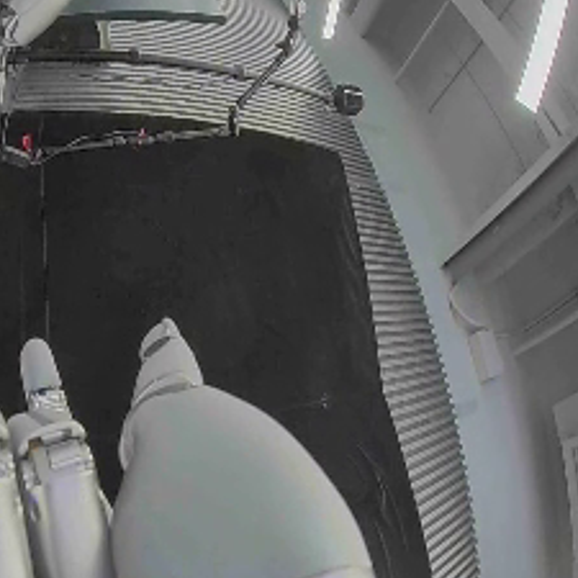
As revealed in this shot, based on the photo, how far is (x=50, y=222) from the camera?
0.762 m

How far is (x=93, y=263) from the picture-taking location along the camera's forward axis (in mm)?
805

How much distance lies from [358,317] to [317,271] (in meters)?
0.232

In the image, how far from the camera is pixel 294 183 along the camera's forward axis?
4.612 feet

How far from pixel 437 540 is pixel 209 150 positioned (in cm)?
154.7

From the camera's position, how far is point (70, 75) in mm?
981

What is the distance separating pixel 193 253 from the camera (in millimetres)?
1010

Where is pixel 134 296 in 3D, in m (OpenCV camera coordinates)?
(-0.400, 0.009, 0.850)

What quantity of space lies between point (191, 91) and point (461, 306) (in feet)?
5.579

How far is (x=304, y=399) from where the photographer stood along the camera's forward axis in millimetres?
1102

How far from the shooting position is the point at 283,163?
1413 mm

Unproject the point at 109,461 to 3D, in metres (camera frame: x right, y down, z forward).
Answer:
(-0.402, 0.319, 0.676)

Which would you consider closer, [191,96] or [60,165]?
[60,165]

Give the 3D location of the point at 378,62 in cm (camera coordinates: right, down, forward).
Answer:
(87.7, -156.3, 295.9)

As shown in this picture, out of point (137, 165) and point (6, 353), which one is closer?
point (6, 353)

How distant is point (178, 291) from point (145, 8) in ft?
1.933

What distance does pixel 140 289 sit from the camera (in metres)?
0.866

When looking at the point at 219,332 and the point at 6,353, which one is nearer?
the point at 6,353

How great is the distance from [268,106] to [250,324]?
0.931 metres

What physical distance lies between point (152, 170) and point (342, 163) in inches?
41.67

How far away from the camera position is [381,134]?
2276 mm

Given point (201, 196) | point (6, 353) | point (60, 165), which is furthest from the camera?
point (201, 196)

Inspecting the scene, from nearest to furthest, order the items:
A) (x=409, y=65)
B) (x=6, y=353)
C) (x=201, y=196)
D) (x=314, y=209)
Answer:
(x=6, y=353), (x=201, y=196), (x=314, y=209), (x=409, y=65)
